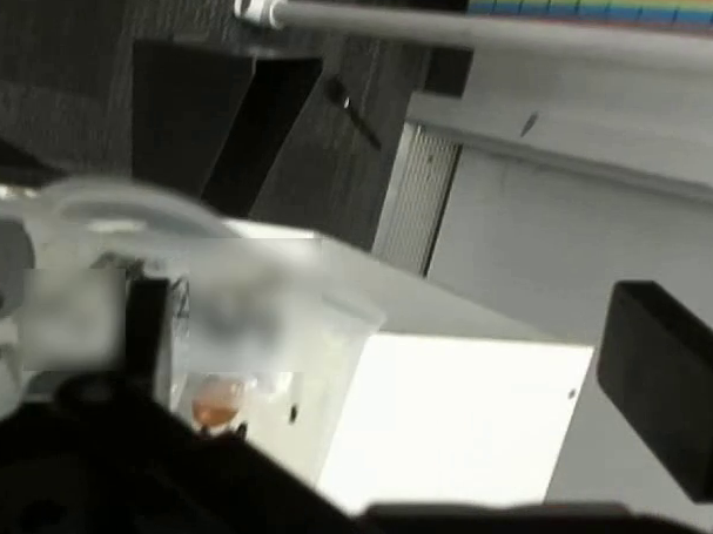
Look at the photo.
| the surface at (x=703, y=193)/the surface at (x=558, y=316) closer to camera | The surface at (x=703, y=193) |
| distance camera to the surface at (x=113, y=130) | 1.17 m |
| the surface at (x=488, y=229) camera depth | 1.56 m |
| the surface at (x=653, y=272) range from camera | 1.31 m |
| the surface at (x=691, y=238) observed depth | 1.27 m |
